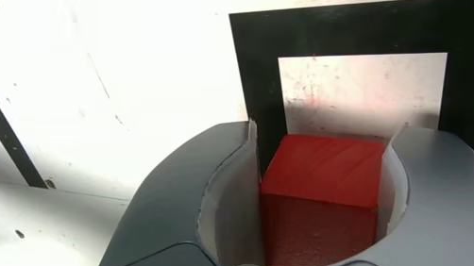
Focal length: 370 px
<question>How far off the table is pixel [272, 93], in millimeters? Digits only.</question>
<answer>0</answer>
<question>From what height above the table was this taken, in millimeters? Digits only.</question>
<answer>138</answer>
